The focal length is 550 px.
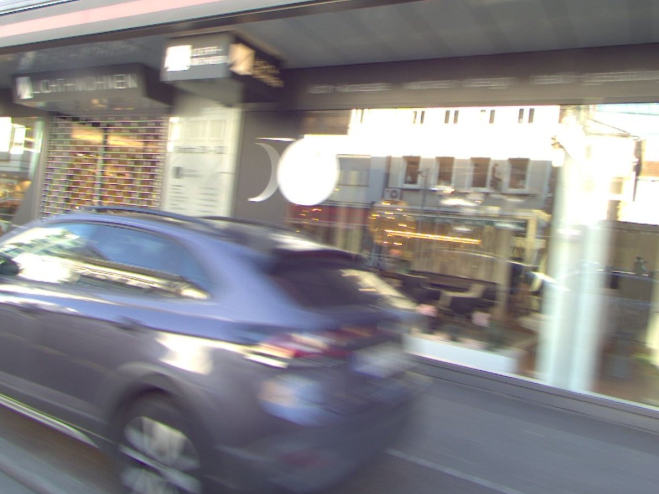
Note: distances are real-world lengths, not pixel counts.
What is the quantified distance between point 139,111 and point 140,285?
6.65 metres

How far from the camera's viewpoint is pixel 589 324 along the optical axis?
5487 mm

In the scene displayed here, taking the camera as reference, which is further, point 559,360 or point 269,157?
point 269,157

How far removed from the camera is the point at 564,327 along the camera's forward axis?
5.58m

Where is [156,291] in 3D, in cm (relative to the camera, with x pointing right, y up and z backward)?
(-90, -22, -285)

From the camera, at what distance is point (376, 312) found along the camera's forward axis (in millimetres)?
2868

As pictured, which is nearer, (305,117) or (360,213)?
(305,117)

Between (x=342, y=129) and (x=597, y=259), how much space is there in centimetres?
430

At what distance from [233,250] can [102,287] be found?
0.87 meters

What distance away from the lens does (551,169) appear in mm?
9866

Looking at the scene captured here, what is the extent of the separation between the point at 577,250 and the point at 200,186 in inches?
203

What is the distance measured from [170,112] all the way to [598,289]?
21.1 feet

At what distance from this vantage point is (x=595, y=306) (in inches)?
215

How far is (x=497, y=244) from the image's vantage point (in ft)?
38.9

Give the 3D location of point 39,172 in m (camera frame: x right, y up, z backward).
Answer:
(-5.43, 1.35, -10.15)

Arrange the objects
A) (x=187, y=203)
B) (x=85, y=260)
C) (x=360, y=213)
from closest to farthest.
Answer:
(x=85, y=260) < (x=187, y=203) < (x=360, y=213)

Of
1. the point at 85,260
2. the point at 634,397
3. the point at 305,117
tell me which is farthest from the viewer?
the point at 305,117

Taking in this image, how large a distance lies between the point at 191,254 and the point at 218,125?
535 cm

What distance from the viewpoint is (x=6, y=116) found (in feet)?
35.4

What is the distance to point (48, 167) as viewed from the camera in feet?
33.2

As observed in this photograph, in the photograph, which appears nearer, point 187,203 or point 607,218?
point 607,218

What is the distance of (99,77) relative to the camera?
27.1 ft

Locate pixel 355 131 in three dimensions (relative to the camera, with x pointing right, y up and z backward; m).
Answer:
(0.40, 1.74, -8.53)
